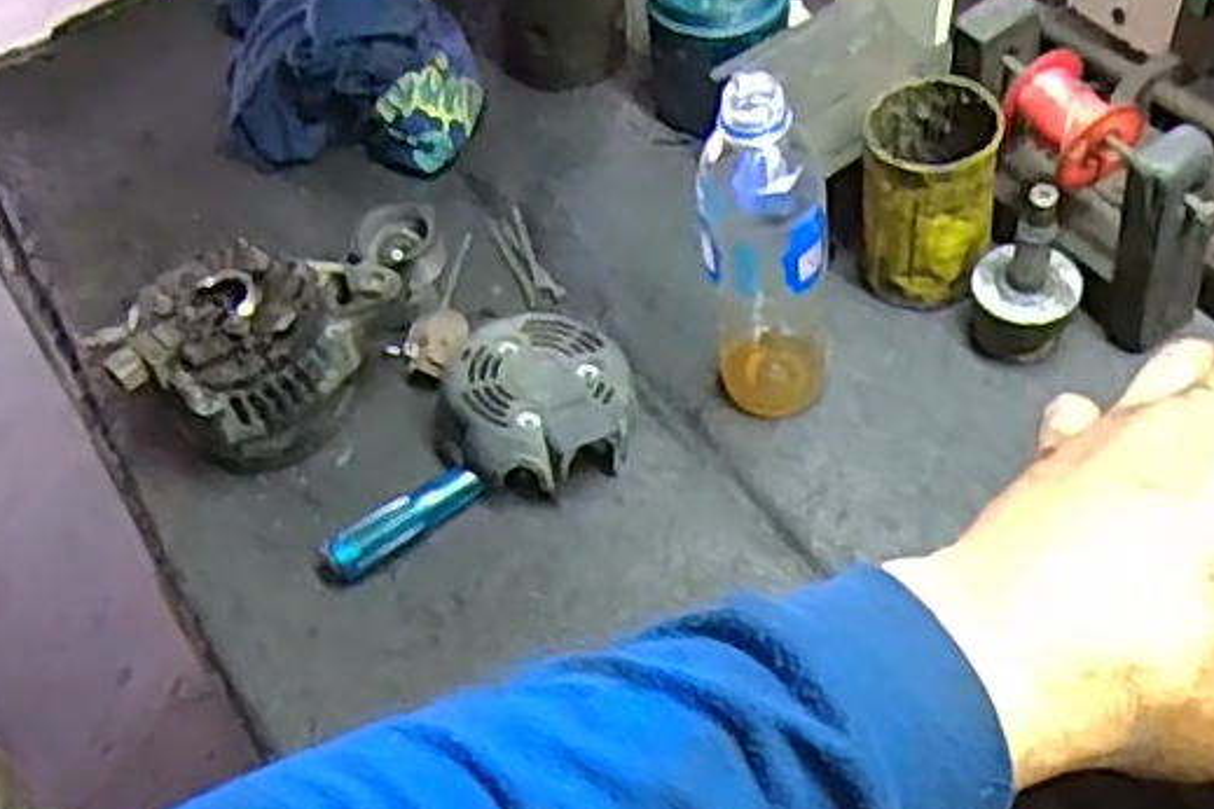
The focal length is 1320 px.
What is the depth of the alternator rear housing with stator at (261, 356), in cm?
77.5
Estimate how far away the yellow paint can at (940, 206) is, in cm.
77.2
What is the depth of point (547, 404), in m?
0.737
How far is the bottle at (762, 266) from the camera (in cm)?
69.0
